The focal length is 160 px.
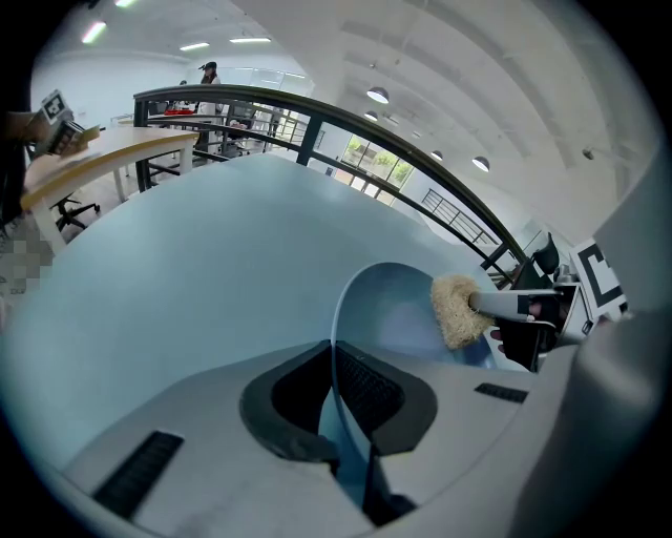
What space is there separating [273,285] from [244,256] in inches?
1.84

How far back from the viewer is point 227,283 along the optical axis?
126 millimetres

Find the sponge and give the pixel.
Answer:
[454, 311]

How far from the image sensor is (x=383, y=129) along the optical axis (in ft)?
1.77

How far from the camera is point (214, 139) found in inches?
62.34

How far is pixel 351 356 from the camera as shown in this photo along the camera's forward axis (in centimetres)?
8.3

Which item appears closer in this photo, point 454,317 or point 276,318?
point 276,318

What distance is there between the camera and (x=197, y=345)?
0.08 meters

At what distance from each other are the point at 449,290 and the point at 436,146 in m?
7.29

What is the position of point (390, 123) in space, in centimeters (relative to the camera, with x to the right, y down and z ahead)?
(204.0, -505.7, 437.1)

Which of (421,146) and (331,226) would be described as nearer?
(331,226)

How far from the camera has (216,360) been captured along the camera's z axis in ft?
0.27

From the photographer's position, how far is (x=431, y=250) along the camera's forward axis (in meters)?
0.42

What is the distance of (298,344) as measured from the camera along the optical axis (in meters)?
0.12

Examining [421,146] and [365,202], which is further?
[421,146]

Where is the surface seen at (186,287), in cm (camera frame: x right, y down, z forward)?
(-12.5, 2.0, 10.5)

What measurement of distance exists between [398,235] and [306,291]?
0.32 meters

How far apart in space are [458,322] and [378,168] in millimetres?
7493
